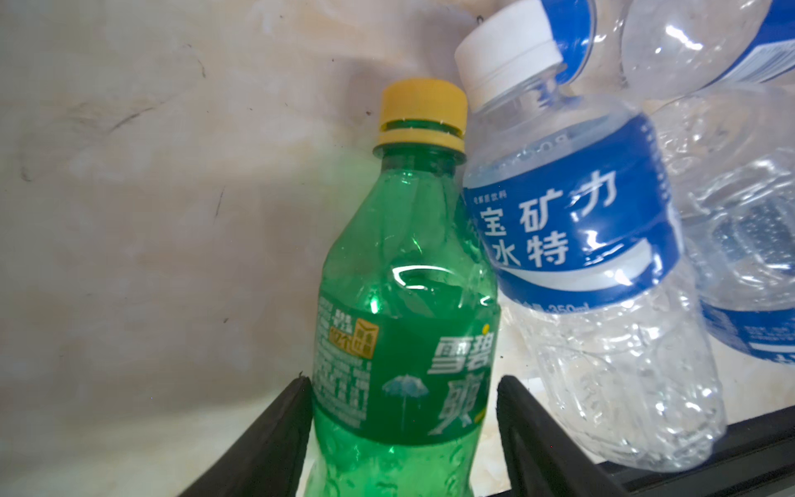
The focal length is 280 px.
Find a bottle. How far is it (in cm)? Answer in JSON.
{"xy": [407, 307], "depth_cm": 7.2}
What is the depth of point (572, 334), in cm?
9.5
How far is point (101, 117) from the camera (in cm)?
9.7
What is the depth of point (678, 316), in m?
0.090
